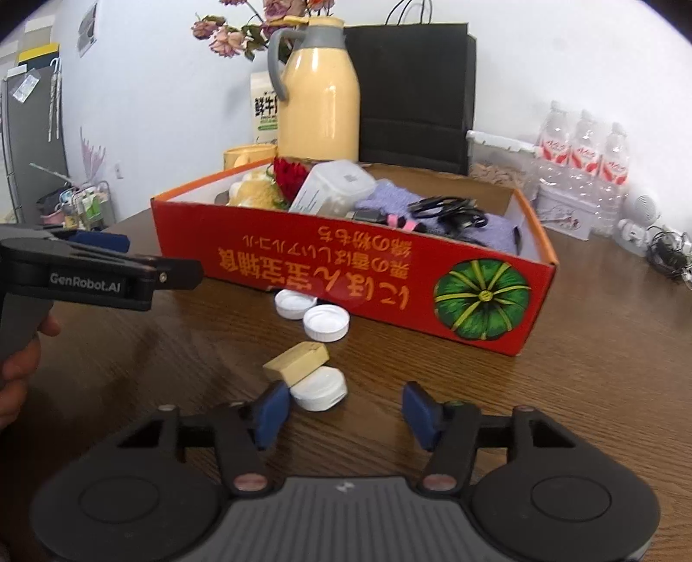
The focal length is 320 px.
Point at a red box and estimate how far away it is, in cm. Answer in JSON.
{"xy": [474, 295], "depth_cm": 18.1}
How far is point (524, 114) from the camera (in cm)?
45.5
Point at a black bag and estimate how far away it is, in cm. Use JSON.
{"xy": [416, 73], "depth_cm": 42.9}
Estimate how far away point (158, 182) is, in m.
1.094
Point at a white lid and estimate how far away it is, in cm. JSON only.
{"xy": [292, 305], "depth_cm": 22.3}
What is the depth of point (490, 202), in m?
0.341
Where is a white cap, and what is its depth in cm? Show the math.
Location: (325, 323)
Opposite edges: (303, 323), (349, 323)
Apparent span = 349 - 303 = 46 px
Actual span ≈ 2.9 cm
Depth = focal length × actual span / apparent span = 320 × 2.9 / 46 = 20.2 cm
